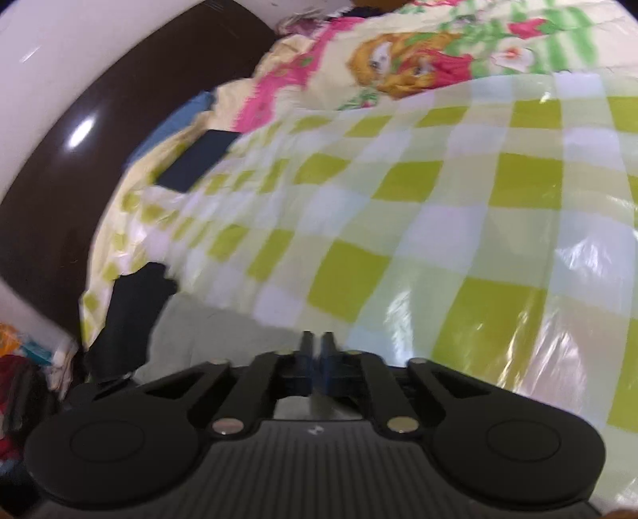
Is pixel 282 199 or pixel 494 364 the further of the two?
pixel 282 199

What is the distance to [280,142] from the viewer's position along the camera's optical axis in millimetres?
443

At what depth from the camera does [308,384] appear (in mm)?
90

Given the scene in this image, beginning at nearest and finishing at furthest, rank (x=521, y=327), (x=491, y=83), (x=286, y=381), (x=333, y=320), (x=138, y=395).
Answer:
(x=138, y=395) → (x=286, y=381) → (x=521, y=327) → (x=333, y=320) → (x=491, y=83)

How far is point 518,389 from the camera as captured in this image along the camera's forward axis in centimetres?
11.0

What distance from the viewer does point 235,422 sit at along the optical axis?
0.058m

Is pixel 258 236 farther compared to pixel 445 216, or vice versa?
pixel 258 236

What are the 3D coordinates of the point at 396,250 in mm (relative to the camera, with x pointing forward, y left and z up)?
(204, -56, 13)

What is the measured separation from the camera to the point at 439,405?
6.4 cm

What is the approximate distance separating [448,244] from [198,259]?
1.092 ft

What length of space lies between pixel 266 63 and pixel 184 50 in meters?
0.363

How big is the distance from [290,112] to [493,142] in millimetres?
407

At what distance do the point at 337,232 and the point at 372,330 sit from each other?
96 mm

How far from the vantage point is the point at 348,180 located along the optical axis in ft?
0.932

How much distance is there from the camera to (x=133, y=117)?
2.687 ft

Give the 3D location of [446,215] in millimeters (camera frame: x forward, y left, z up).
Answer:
(198, -93, 38)

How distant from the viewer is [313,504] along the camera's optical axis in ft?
0.122

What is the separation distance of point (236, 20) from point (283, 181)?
1232mm

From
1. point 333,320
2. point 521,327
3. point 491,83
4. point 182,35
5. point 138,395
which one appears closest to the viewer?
point 138,395

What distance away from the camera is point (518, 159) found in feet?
0.582

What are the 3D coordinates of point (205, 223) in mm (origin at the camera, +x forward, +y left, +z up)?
(470, 190, 75)

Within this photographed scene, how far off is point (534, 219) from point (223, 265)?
32.4 cm

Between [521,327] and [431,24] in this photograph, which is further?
[431,24]
